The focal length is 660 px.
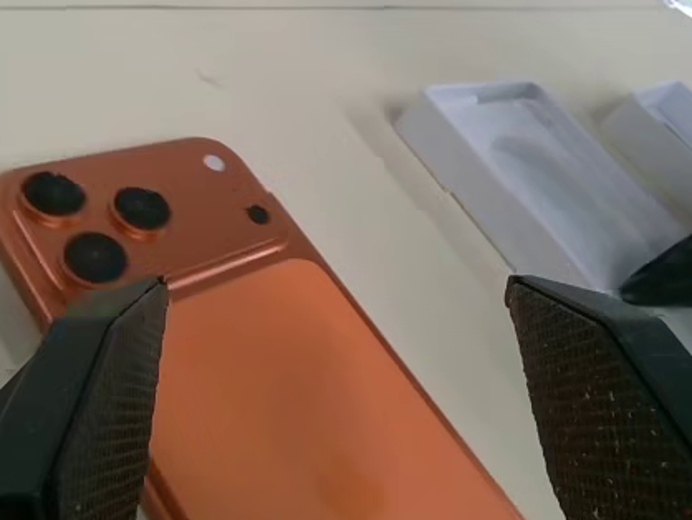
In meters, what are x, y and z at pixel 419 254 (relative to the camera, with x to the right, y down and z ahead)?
(0.024, -0.002, 0.221)

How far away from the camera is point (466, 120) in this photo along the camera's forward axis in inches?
11.37

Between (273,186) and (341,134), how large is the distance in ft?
0.161

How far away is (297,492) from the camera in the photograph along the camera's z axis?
136 mm

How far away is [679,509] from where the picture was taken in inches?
2.57

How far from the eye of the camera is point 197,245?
161 millimetres

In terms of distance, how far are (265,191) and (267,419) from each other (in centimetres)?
7.1

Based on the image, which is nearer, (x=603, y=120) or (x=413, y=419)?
(x=413, y=419)

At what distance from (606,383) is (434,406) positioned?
97mm

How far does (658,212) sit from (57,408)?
12.73 inches

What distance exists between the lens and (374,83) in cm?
27.7

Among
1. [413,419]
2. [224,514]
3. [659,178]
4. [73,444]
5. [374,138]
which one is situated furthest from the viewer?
[659,178]

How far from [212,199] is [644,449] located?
0.420ft

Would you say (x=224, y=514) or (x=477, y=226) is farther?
(x=477, y=226)

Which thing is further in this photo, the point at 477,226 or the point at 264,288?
the point at 477,226

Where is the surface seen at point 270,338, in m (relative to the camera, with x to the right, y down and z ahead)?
(-0.018, 0.019, 0.158)

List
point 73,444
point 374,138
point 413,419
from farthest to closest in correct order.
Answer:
point 374,138 > point 413,419 > point 73,444

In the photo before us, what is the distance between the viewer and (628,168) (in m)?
0.368

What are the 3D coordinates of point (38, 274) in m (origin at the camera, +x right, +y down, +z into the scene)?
(-0.066, 0.003, 0.134)

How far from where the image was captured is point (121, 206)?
15.2 centimetres

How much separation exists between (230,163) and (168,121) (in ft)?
0.089

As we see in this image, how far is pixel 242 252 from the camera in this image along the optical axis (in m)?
0.169

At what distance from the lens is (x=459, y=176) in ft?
0.830
